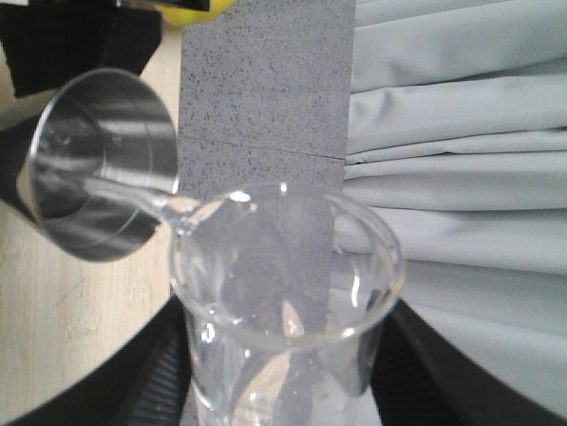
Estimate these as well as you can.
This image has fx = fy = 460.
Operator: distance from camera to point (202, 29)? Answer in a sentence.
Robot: The distance between the lens and point (202, 29) is 345 millimetres.
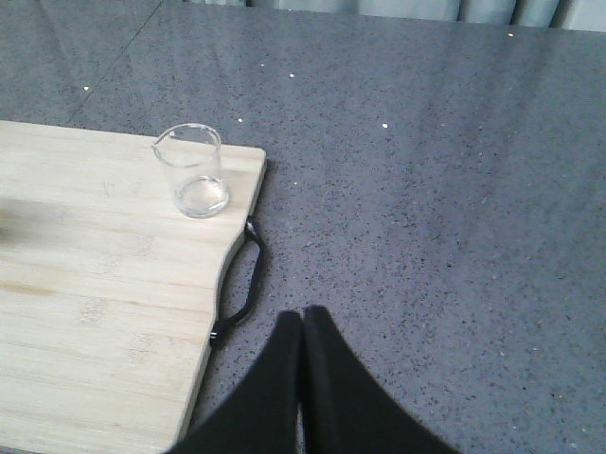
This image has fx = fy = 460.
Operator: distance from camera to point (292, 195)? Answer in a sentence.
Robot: The distance between the lens and point (292, 195) is 419 millimetres.
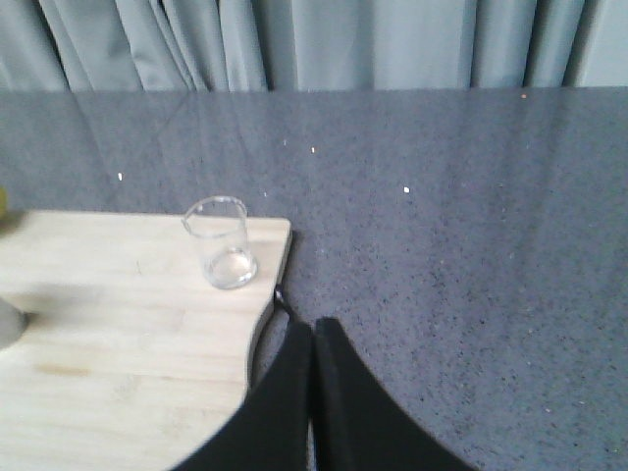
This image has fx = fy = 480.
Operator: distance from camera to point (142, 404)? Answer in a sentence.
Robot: The distance between the lens and point (142, 404) is 320 millimetres.
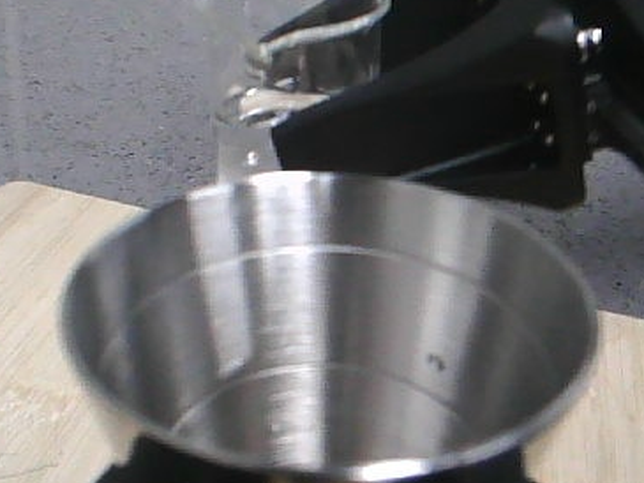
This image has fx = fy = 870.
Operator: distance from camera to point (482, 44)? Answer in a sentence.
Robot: The distance between the lens and point (482, 44) is 195 millimetres.
